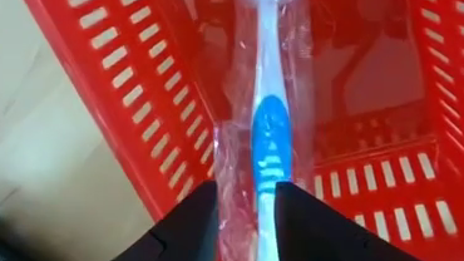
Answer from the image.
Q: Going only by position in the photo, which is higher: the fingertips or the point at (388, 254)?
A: the fingertips
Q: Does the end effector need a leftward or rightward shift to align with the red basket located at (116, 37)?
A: left
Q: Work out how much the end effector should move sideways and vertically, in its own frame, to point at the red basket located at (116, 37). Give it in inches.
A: left: 1.6 in, up: 1.5 in
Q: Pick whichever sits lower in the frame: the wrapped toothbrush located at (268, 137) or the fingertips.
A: the fingertips
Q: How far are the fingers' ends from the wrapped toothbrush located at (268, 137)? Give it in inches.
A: 1.0 in
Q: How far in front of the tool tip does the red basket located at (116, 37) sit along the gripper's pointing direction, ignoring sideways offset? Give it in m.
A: 0.042 m
